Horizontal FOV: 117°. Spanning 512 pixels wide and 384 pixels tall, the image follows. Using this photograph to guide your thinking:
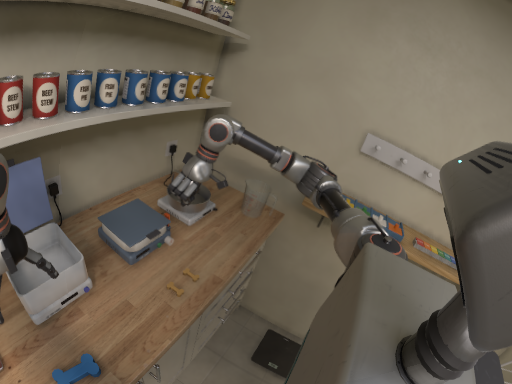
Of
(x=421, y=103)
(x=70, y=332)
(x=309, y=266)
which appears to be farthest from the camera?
(x=309, y=266)

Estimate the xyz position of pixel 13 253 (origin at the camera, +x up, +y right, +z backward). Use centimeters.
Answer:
(-9.0, -35.4, -23.7)

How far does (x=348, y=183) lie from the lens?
1121 mm

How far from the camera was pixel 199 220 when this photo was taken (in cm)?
102.6

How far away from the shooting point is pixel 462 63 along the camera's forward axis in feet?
2.311

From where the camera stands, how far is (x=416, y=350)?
148 mm

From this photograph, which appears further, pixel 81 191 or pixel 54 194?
pixel 81 191

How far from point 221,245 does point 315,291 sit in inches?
30.96

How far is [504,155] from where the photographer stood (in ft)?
0.327

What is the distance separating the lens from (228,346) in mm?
1414

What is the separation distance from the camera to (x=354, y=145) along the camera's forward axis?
105.2cm

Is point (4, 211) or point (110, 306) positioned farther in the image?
point (110, 306)

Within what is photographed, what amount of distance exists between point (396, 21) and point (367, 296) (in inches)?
43.49

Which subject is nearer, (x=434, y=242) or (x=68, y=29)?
(x=68, y=29)

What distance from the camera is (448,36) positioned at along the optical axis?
2.267ft

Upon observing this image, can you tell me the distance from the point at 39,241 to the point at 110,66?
0.606 m

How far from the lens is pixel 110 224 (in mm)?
711

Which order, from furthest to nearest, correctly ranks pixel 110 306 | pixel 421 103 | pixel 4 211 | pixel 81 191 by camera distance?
pixel 421 103
pixel 81 191
pixel 110 306
pixel 4 211

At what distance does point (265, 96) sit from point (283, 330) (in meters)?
1.553

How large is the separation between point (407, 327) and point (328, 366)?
9.2cm

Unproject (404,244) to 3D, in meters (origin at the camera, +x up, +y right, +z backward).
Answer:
(-0.213, 0.602, -0.880)

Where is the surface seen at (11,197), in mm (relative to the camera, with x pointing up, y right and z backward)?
(-14, -638, -434)

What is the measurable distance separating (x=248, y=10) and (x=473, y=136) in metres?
1.211
